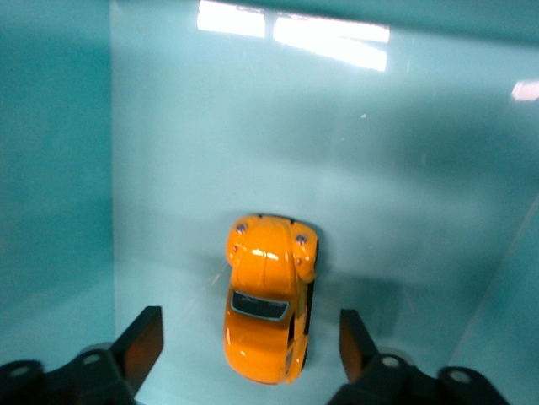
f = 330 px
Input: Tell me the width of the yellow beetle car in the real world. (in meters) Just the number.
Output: 0.044
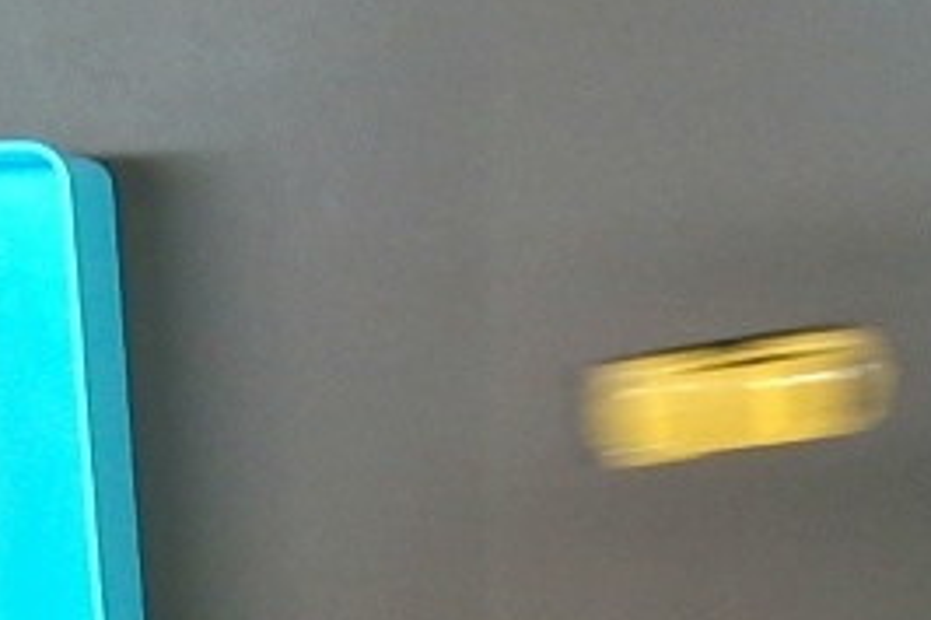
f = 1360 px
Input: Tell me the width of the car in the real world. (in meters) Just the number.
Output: 0.045
